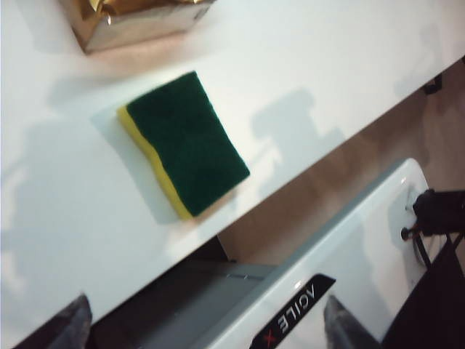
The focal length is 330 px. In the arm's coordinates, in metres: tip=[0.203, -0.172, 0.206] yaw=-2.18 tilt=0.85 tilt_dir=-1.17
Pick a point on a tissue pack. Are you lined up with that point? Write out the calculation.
Tissue pack: at (134, 22)
Where the gripper would land, going straight down: (97, 261)
Offset right in the image ≈ 0.001 m
Offset up in the image ≈ 0.170 m
Image right, in the arm's axes = (cos(yaw), sin(yaw)) = (cos(-2.18), sin(-2.18)) = (-0.572, -0.820)
Image up, in the arm's axes = (-sin(yaw), cos(yaw)) = (0.820, -0.572)
Move = offset right × image right + offset up × image up = 0.001 × (-0.572, -0.820) + 0.170 × (0.820, -0.572) = (0.139, -0.098) m
Target = tip + move = (0.203, -0.172) + (0.139, -0.098) = (0.342, -0.270) m
Length of the move = √(0.139² + (-0.098)²) = 0.170 m
Lined up (within 0.02 m)? 0.170 ≥ 0.02, so no
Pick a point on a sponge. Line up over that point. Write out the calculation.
Sponge: at (184, 142)
Where the gripper would land, going straight down: (97, 261)
Offset right in the image ≈ 0.052 m
Offset up in the image ≈ 0.095 m
Image right, in the arm's axes = (cos(yaw), sin(yaw)) = (cos(-2.18), sin(-2.18)) = (-0.572, -0.820)
Image up, in the arm's axes = (-sin(yaw), cos(yaw)) = (0.820, -0.572)
Move = offset right × image right + offset up × image up = 0.052 × (-0.572, -0.820) + 0.095 × (0.820, -0.572) = (0.048, -0.097) m
Target = tip + move = (0.203, -0.172) + (0.048, -0.097) = (0.251, -0.269) m
Length of the move = √(0.048² + (-0.097)²) = 0.108 m
Lined up to begin with (within 0.02 m)? 0.108 ≥ 0.02, so no
